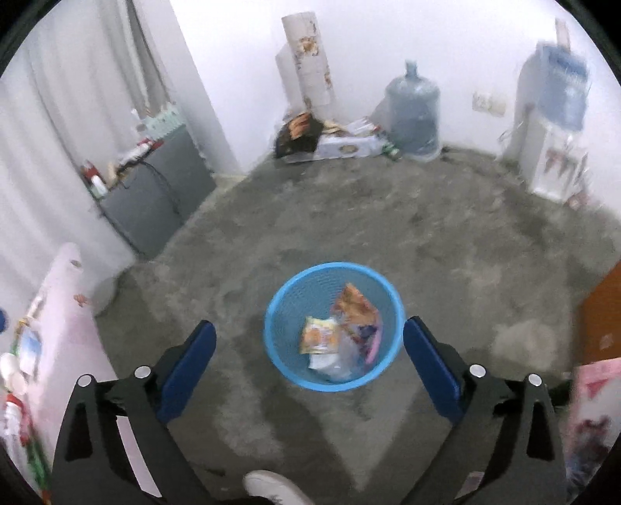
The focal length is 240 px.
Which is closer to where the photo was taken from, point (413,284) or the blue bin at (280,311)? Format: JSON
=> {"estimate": "blue bin at (280,311)"}
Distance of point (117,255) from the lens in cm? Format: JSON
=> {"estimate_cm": 94.7}
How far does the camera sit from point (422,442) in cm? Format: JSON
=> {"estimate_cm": 36.6}
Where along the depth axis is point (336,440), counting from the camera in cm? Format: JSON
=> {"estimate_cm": 42.4}
